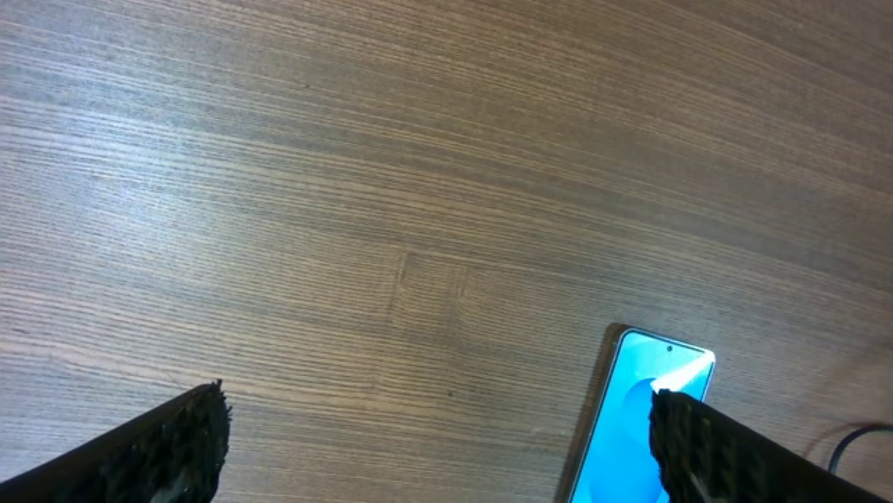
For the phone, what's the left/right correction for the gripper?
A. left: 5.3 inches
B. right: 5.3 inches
B
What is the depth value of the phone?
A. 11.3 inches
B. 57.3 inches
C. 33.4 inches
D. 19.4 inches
A
